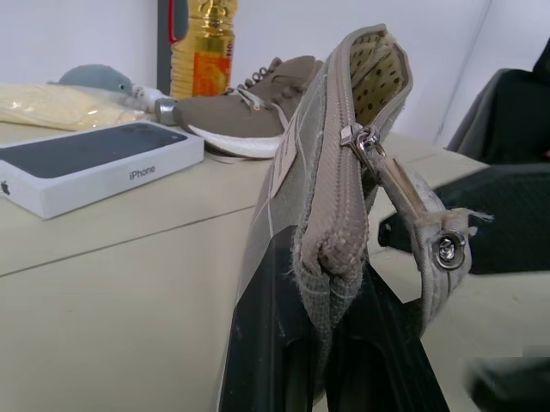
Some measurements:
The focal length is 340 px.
<question>how far the fabric pull strap at (430, 249) from the zipper slider at (357, 136)
Answer in metres.</question>
<answer>0.030m.</answer>
<question>whether pixel (209, 273) is farther from the viewer than the fabric pull strap at (430, 249)
True or false?</question>
<answer>True.</answer>
<question>I'd like the distance from the camera to the zipper slider at (357, 136). Answer in metres.</question>
<answer>0.080m.</answer>
<question>Which is further into the scene, pixel (175, 178) or pixel (119, 202)?</question>
<answer>Pixel (175, 178).</answer>
<question>Please tell me the depth of pixel (524, 202) as seen from the camera. Answer in metres.</question>
<answer>0.095m.</answer>
